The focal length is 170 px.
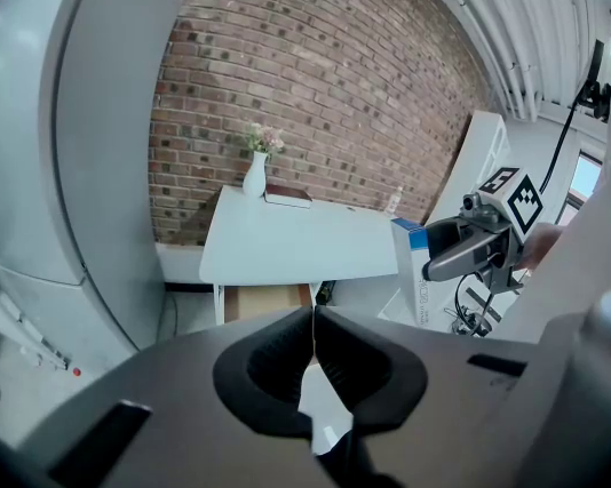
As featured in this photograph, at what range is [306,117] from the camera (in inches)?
29.87

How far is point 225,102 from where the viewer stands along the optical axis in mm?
601

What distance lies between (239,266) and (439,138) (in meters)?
1.80

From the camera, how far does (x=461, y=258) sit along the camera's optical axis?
0.505ft

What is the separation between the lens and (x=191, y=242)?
3.181 feet

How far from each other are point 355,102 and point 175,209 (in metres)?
1.18

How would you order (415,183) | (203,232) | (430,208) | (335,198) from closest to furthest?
1. (203,232)
2. (335,198)
3. (415,183)
4. (430,208)

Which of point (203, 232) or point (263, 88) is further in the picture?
point (203, 232)

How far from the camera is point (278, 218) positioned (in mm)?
721

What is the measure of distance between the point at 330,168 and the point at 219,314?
0.94m

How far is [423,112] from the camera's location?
3.005 ft

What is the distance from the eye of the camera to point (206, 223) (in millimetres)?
934

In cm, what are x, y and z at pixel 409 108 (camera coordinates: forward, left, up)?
(86.9, -72.4, 93.4)

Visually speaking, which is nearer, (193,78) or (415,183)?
(193,78)

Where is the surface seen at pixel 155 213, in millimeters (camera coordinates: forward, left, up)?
(787, 837, 146)

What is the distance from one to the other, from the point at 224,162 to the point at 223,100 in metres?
0.30

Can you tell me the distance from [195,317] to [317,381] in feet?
2.78

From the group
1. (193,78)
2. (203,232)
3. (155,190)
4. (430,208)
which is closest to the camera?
(193,78)

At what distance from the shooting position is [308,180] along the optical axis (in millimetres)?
990

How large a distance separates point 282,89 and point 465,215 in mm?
900

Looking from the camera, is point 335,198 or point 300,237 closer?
point 300,237

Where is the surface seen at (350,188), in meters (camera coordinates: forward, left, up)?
(1.127, -0.312, 0.384)

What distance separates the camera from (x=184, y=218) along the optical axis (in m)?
0.87
